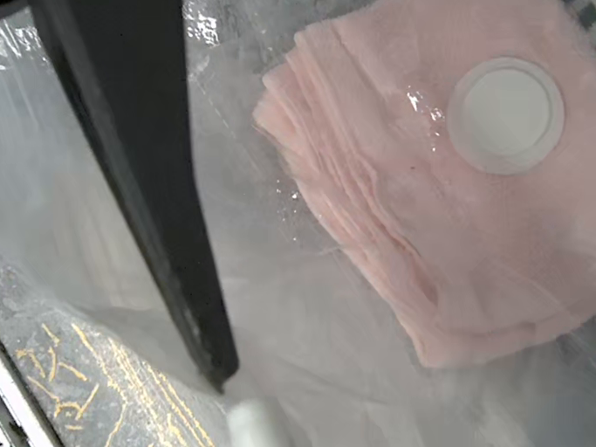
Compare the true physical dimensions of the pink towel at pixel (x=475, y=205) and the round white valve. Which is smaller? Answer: round white valve
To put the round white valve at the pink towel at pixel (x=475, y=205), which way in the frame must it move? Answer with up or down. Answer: down
